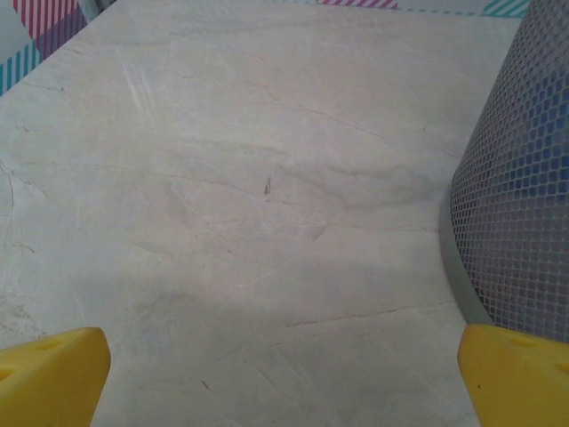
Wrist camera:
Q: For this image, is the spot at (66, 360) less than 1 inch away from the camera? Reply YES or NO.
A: NO.
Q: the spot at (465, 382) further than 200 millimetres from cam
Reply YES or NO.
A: NO.
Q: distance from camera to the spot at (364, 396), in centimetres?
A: 13.3
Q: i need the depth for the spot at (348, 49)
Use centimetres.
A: 30.0
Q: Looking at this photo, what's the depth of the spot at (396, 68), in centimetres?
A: 28.0
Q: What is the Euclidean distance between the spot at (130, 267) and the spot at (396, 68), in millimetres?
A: 246
